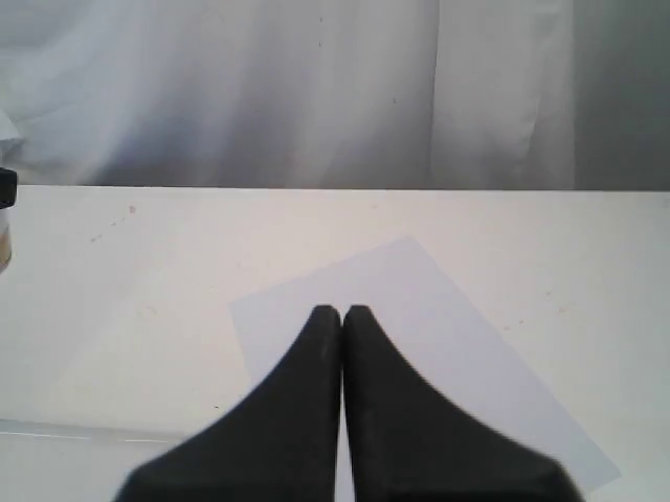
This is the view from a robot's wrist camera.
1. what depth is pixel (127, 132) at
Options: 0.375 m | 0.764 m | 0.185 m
0.764 m
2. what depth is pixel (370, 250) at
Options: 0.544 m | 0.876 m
0.544 m
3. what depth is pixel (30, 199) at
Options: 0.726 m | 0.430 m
0.726 m
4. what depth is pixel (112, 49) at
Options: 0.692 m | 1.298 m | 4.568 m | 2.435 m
0.692 m
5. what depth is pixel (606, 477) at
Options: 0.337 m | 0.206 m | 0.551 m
0.337 m
